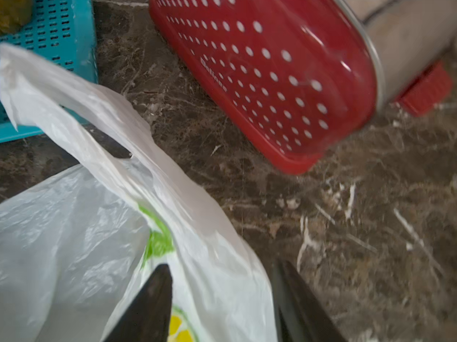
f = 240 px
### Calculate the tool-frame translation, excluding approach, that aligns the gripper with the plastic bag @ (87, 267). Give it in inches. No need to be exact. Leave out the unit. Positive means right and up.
-6, -5

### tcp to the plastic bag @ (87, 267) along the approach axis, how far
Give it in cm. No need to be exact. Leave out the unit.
10

